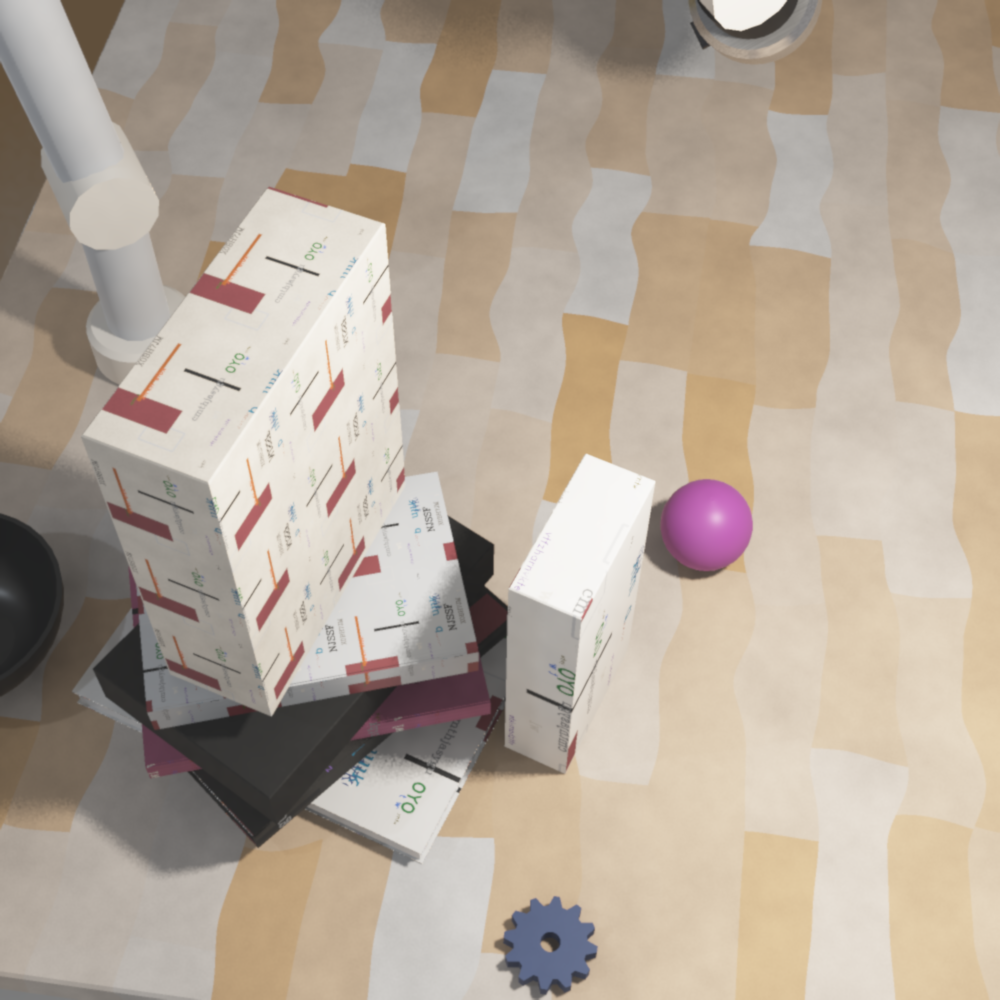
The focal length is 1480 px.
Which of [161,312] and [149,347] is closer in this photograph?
[149,347]

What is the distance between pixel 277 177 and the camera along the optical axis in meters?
1.13

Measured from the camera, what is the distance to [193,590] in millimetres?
673

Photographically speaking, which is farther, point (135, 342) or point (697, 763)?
point (135, 342)

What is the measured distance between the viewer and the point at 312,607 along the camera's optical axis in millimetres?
758

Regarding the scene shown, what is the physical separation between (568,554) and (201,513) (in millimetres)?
195

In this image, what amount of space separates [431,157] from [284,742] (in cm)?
54.0

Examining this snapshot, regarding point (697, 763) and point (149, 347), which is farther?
point (697, 763)

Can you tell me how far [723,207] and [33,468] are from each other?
53.3 cm

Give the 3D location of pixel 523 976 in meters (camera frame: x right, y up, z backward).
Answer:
(0.012, -0.250, -0.775)

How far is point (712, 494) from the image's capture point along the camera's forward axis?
2.931 ft

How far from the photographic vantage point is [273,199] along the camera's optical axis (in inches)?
26.63

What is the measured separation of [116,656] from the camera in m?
0.80

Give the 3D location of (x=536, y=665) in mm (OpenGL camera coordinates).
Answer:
(19, -85, -762)

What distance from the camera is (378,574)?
80.6cm

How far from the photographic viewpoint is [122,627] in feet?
2.91

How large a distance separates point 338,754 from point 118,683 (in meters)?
0.13

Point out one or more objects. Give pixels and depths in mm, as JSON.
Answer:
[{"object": "gear", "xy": [546, 961], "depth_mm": 779}, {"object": "ball", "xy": [706, 524], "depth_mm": 886}]
